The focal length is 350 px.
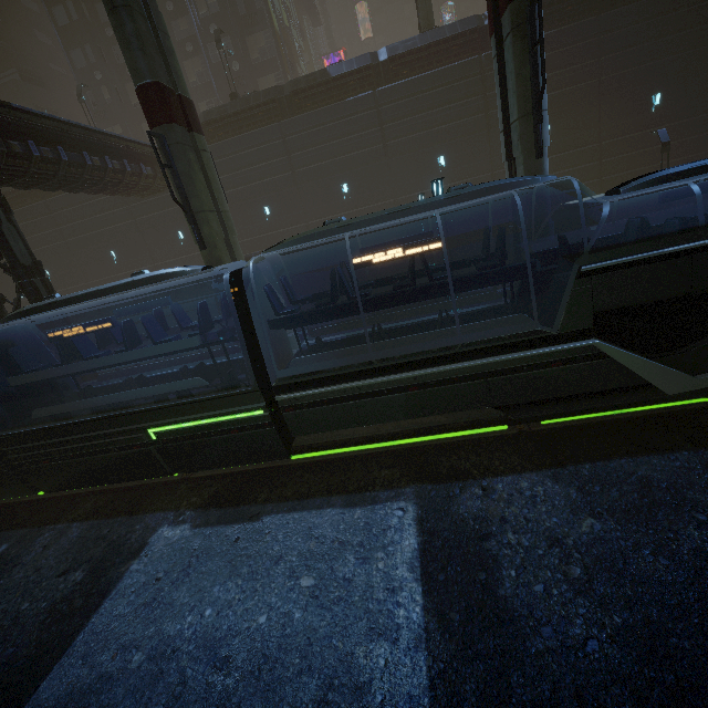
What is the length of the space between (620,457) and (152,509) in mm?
12142

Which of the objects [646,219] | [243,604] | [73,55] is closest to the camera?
[243,604]

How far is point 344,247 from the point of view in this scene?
78.8ft

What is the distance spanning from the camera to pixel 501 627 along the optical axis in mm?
5340

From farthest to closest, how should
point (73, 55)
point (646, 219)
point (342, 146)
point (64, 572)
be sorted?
point (73, 55)
point (342, 146)
point (64, 572)
point (646, 219)

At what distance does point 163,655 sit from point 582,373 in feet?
31.1

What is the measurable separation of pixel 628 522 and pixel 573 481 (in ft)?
3.98

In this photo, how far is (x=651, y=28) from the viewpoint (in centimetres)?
1834

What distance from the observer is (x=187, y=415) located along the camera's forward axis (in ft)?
28.7

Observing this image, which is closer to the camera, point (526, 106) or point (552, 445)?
point (552, 445)

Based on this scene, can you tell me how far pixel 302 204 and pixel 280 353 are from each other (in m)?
17.2

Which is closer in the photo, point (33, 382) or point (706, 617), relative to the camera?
point (706, 617)

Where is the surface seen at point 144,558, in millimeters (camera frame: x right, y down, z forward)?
(-5034, 4901, 8500)

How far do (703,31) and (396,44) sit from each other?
51.5 ft

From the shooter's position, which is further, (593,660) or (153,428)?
(153,428)

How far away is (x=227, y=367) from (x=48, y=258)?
25898mm

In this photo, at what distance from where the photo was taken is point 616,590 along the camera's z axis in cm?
543

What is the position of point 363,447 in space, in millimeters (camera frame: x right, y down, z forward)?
(268, 2667, 10102)

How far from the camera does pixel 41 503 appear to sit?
12.0m

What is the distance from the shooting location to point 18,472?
34.1 ft

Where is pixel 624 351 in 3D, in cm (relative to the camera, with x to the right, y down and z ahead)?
(523, -5, 684)

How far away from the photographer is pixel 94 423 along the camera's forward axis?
30.1 feet

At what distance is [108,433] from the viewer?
9.19m
